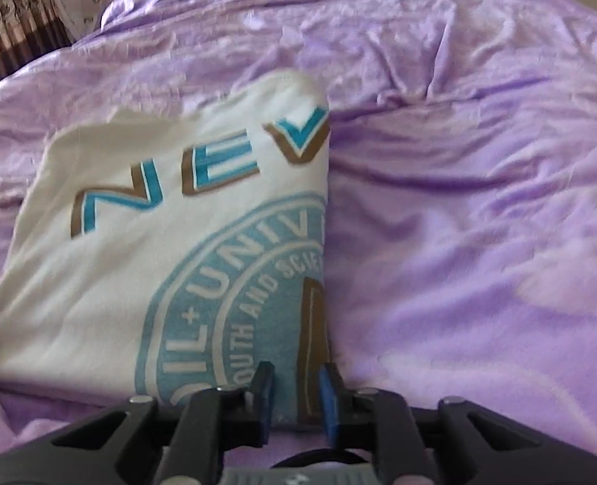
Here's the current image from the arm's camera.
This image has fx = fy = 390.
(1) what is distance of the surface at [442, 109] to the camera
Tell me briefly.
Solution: Somewhere near 370 millimetres.
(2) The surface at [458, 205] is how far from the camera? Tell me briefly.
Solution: Looks like 233 millimetres.
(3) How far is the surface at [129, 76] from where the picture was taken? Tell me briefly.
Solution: 515 millimetres or so.
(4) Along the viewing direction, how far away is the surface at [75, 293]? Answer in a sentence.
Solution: The surface at [75, 293] sits about 198 millimetres away.
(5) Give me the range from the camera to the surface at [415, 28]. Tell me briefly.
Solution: Looks like 537 millimetres.
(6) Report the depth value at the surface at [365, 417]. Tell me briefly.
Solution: 84 millimetres, roughly.
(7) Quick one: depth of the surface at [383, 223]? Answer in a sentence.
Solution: The camera is 233 millimetres from the surface at [383, 223].
